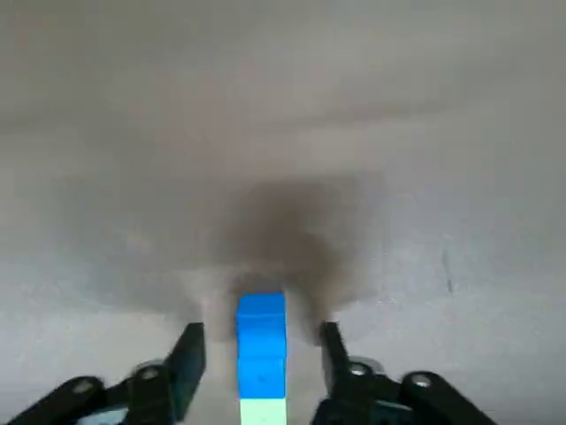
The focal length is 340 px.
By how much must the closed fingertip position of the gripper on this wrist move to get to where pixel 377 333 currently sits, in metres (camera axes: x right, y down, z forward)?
(0.052, 0.001, 0.003)

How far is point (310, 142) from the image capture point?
0.472 ft

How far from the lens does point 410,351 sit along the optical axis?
160 mm

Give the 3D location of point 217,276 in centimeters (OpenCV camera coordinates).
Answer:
(-3.0, 2.8, 15.4)

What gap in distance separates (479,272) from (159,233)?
14.4cm

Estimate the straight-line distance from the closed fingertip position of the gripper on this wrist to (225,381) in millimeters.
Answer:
33

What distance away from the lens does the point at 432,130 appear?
142 millimetres

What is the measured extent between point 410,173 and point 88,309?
0.516ft

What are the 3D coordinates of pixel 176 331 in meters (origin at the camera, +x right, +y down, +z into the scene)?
(-0.050, 0.055, 0.159)

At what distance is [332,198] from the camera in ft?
0.48

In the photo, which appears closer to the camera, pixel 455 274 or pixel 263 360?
pixel 263 360

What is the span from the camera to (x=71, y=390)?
0.318 feet

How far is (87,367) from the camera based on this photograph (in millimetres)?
162

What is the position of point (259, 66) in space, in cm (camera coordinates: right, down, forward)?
(-1.0, -6.0, 13.8)

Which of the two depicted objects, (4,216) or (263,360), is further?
(4,216)

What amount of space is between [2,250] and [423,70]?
0.20 metres

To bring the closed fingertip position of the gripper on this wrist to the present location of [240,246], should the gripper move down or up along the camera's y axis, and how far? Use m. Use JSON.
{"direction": "up", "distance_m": 0.040}

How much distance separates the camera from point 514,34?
134 millimetres

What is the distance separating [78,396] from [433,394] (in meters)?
0.10

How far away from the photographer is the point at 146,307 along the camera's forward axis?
157 mm

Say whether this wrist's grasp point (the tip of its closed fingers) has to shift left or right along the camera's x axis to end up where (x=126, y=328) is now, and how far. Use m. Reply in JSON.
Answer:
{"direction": "left", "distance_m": 0.065}

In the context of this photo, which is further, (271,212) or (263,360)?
(271,212)

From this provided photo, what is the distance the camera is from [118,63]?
0.454ft

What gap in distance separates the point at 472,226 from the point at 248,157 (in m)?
0.10

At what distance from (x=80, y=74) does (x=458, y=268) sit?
181 millimetres
